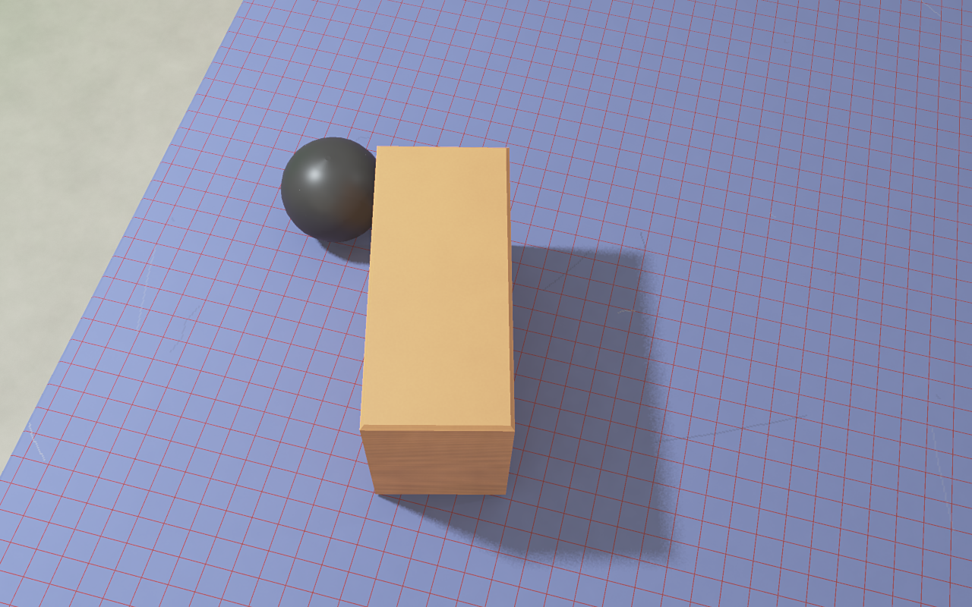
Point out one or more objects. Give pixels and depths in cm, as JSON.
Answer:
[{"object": "ball", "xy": [330, 189], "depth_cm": 38.6}]

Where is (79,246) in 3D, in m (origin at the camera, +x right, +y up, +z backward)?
(-0.488, 0.068, -1.163)

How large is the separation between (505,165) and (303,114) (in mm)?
140

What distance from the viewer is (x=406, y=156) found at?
35.7cm

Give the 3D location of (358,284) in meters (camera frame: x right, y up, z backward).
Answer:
(-0.054, 0.008, -0.411)

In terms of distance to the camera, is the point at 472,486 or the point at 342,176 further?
the point at 342,176

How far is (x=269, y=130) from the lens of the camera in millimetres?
449

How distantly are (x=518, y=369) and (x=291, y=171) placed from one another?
122 mm

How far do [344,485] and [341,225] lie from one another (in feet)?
0.341

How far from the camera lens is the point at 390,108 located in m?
0.457

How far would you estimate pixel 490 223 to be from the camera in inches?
13.55

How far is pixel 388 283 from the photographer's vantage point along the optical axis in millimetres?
332

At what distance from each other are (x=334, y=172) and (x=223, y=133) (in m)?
0.090

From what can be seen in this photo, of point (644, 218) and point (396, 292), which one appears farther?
point (644, 218)

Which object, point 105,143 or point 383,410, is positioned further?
point 105,143

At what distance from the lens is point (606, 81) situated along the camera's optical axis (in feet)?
1.536

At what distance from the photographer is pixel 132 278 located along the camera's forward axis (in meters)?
0.410

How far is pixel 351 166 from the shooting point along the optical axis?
0.389 m
